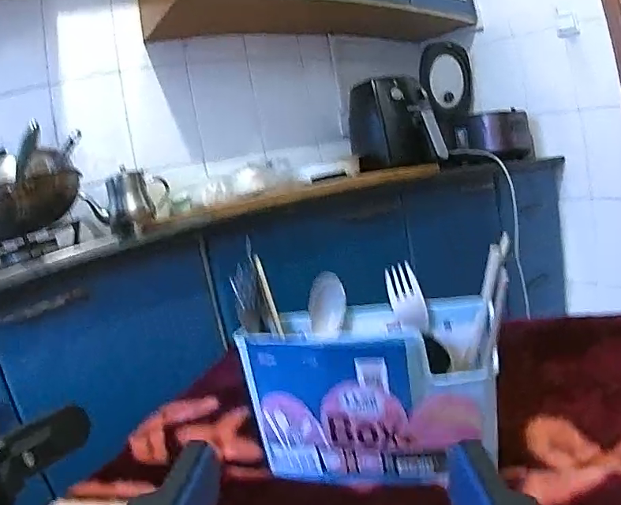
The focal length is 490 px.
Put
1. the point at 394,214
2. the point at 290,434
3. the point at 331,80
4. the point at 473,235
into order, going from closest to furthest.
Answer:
1. the point at 290,434
2. the point at 394,214
3. the point at 473,235
4. the point at 331,80

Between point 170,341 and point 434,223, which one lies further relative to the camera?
point 434,223

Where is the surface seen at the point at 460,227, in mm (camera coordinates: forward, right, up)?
(1185, 377, 70)

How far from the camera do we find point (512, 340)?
539 millimetres

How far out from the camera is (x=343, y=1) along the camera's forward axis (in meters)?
1.233

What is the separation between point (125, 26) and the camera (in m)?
1.192

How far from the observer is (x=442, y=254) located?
1.150 meters

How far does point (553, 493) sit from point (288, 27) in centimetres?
144.7

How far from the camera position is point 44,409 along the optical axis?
643 mm

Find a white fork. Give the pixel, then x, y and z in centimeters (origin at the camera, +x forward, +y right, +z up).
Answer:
(407,295), at (36.4, 7.4, -3.2)

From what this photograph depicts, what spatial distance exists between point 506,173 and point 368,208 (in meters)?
0.467

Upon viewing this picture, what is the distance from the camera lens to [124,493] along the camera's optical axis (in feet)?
1.196

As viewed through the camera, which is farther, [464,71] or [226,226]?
[464,71]

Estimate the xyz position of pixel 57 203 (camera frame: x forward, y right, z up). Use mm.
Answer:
(816, -470, 105)

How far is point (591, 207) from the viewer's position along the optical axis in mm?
1415

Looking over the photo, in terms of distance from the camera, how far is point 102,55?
1.160m

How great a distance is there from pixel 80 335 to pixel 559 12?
1.630 m

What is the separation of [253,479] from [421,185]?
0.872 metres
